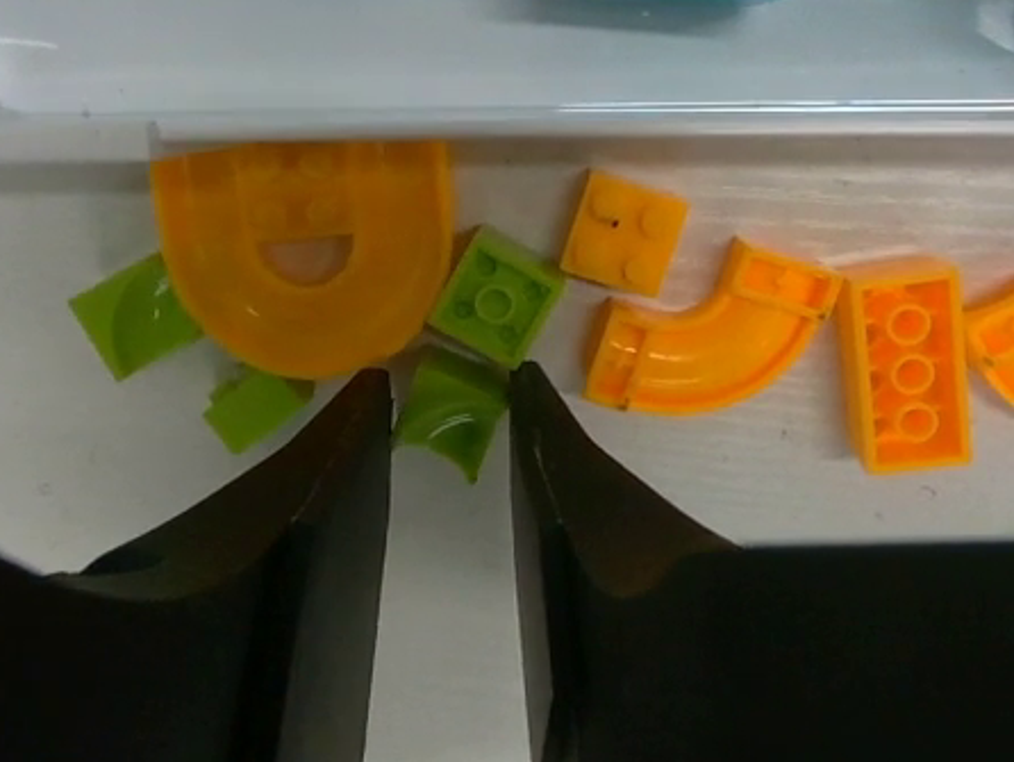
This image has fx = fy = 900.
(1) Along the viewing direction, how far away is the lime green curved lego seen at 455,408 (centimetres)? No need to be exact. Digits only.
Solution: 15
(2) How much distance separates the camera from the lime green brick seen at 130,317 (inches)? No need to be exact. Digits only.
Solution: 6
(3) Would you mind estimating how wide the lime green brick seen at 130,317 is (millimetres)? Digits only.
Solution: 16
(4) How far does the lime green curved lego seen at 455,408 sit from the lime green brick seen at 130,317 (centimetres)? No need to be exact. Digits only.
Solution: 6
